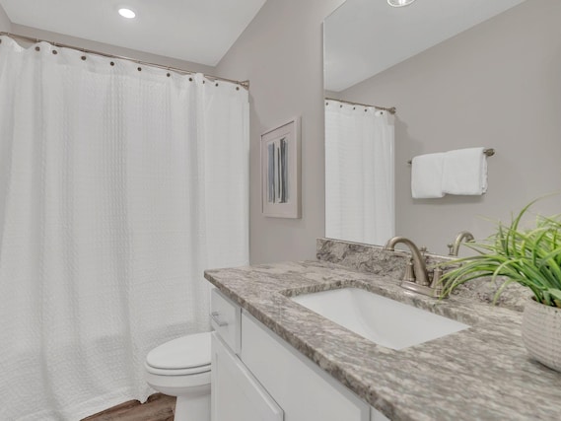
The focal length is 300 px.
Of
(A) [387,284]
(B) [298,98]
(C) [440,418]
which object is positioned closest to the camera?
(C) [440,418]

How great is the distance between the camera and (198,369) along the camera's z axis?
4.59ft

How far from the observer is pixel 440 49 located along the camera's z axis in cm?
100

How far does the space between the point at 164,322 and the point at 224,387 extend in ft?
3.41

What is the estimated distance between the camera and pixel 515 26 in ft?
2.68

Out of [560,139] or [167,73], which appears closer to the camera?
[560,139]

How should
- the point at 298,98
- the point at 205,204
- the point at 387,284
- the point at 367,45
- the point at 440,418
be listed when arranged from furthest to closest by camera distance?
the point at 205,204 > the point at 298,98 > the point at 367,45 > the point at 387,284 > the point at 440,418

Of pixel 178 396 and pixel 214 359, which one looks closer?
pixel 214 359

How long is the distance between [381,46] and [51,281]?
203 centimetres

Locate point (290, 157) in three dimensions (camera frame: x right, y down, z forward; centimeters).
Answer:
(5, -31, 171)

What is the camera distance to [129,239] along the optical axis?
70.9 inches

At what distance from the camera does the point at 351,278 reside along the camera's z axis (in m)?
1.12

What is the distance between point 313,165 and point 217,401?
1139 mm

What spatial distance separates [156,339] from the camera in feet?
6.22

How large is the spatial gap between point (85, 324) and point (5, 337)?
36 cm

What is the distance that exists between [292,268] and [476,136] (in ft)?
2.70

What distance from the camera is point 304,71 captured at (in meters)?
1.60

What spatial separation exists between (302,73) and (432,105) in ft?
2.64

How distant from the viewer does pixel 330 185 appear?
1.46 metres

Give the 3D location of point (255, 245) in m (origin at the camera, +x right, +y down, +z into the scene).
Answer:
(-0.18, 0.25, 2.16)

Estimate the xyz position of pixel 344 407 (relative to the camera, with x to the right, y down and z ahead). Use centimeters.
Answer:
(11, 34, 53)

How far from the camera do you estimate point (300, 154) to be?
64.8 inches

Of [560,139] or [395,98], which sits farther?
[395,98]
